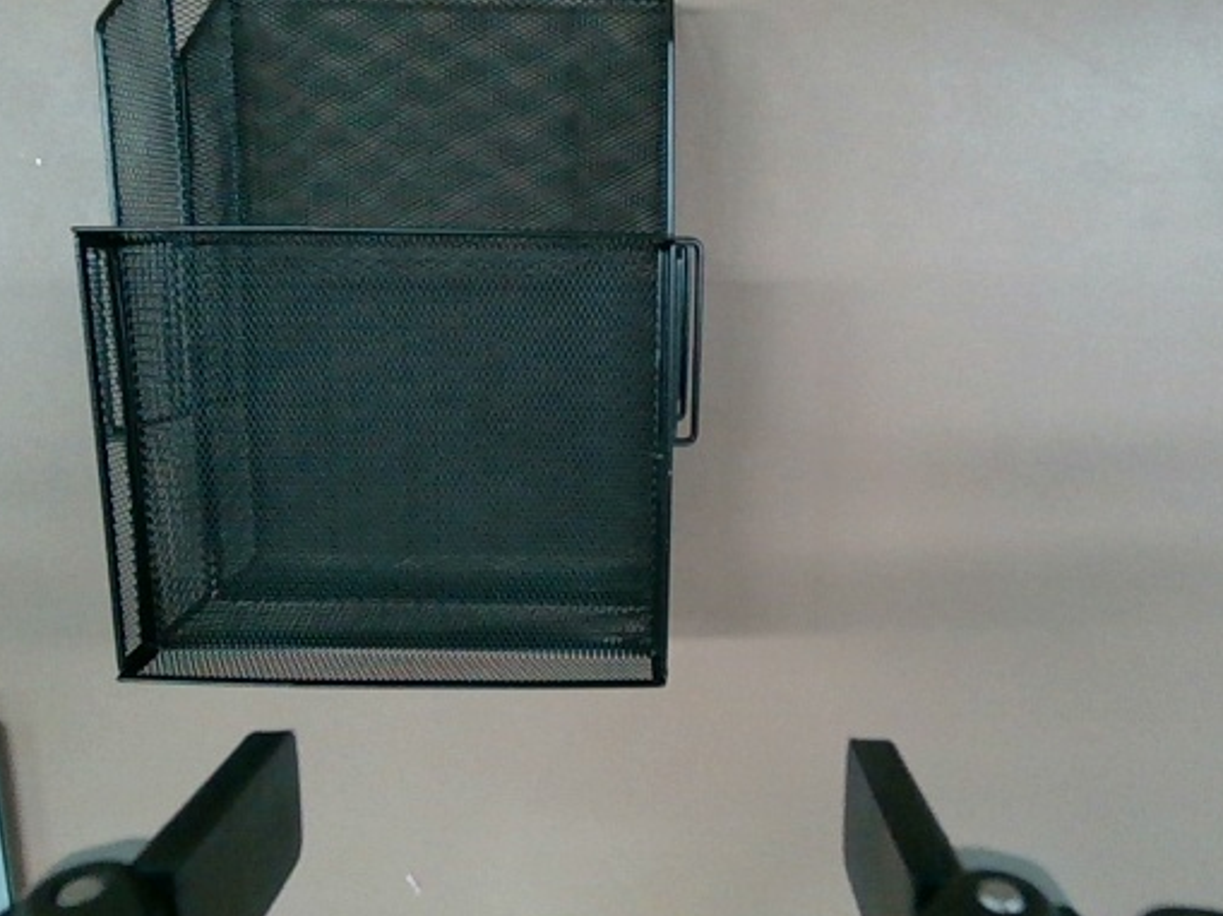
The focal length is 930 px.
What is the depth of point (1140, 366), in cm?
55.0
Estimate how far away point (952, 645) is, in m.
0.579
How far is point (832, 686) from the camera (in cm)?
58.2
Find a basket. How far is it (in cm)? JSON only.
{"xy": [392, 284], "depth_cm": 52.7}
